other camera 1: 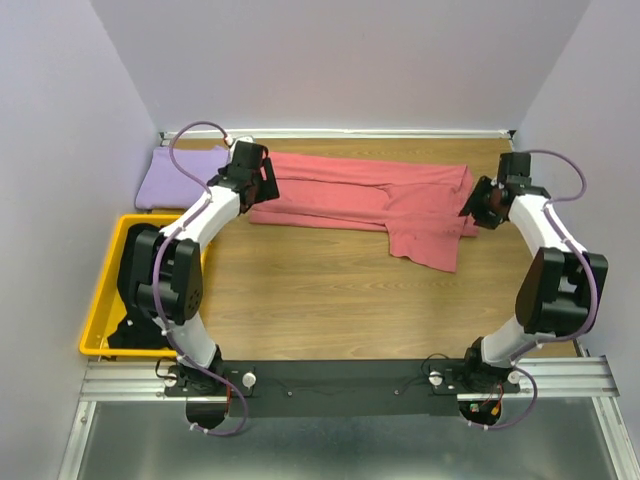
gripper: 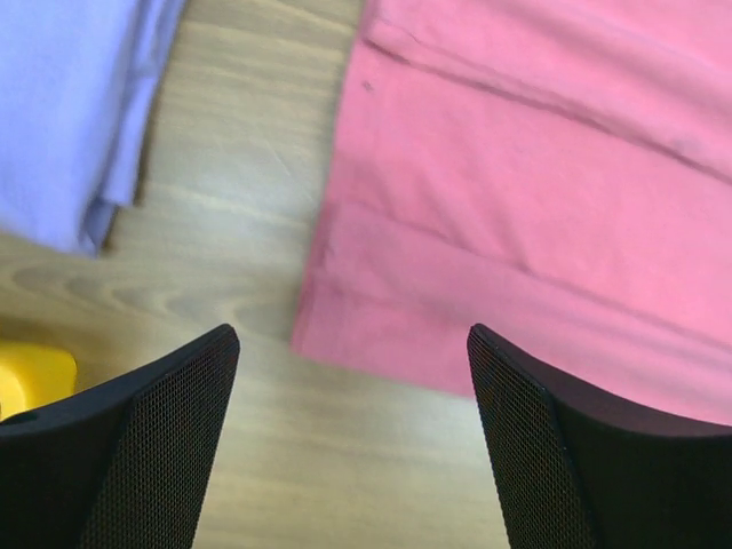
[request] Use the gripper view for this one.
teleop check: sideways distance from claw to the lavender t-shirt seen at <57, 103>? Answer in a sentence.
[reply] To be in line with the lavender t-shirt seen at <57, 103>, the fingertips should slide 13 cm to the left.
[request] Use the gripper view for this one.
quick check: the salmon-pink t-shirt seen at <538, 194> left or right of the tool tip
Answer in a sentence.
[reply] With respect to the fingers, the salmon-pink t-shirt seen at <538, 194> is located on the right.
